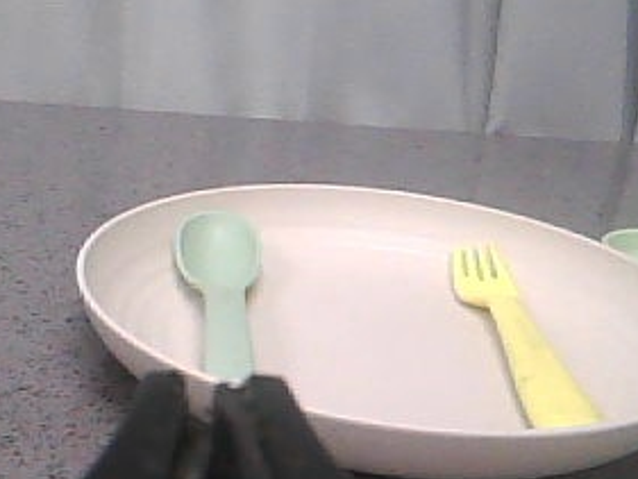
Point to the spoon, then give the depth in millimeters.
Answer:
(221, 284), 429 millimeters

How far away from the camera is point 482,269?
48.1cm

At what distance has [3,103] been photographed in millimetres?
745

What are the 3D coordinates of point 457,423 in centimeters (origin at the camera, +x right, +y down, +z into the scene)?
(4.5, 6.0, 37.1)

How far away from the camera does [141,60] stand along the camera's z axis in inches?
29.57

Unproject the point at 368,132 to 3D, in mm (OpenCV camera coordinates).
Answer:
(34, -73, 763)

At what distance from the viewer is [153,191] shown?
23.00 inches

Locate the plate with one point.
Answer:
(160, 330)

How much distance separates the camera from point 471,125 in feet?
2.615

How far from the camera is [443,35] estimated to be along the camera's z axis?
0.772 meters

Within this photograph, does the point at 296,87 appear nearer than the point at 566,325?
No

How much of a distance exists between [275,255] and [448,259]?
0.077m

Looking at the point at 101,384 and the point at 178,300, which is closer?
the point at 101,384

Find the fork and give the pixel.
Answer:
(521, 348)

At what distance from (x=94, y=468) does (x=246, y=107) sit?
26.99 inches

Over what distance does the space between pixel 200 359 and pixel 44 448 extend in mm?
72

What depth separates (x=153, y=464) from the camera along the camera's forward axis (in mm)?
97

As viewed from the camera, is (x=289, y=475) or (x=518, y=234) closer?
(x=289, y=475)

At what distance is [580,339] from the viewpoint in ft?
1.430

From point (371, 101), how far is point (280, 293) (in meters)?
0.353
